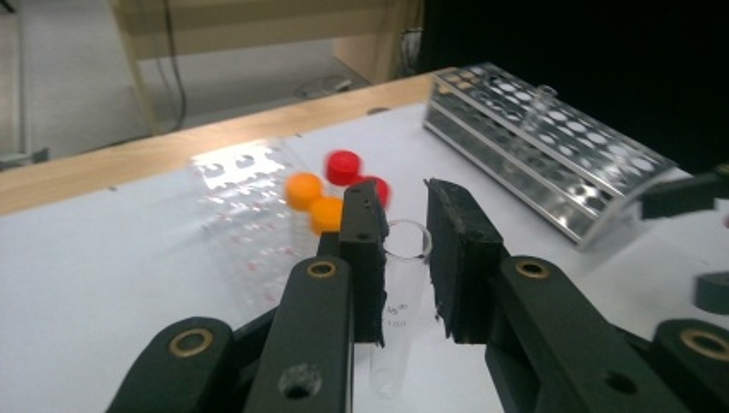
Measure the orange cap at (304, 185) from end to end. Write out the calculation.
Physical size ~ 2.1 cm
Edge pixels: (304, 172), (304, 210)
Size in the image = 210 - 172 = 38 px
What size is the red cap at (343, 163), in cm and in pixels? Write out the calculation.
Physical size ~ 2.0 cm
Edge pixels: (340, 185), (345, 151)
Size in the image = sqrt((345 - 340)**2 + (185 - 151)**2) = 34 px
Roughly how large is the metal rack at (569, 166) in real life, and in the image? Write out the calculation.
Physical size ~ 24.5 cm
Edge pixels: (433, 90), (628, 206)
Size in the image = sqrt((628 - 433)**2 + (206 - 90)**2) = 227 px
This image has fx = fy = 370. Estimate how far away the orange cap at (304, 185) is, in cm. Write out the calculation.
Distance = focal length * physical size / size in the image = 370 * 2.1 / 38 = 20.4 cm
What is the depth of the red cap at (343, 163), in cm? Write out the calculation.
Distance = focal length * physical size / size in the image = 370 * 2.0 / 34 = 21.8 cm
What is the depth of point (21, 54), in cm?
197.8
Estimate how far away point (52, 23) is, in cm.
232.4
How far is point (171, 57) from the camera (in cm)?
133.8
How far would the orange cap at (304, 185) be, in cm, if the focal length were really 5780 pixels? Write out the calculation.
Distance = focal length * physical size / size in the image = 5780 * 2.1 / 38 = 319.4 cm
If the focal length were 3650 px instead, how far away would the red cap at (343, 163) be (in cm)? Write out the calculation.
Distance = focal length * physical size / size in the image = 3650 * 2.0 / 34 = 214.7 cm
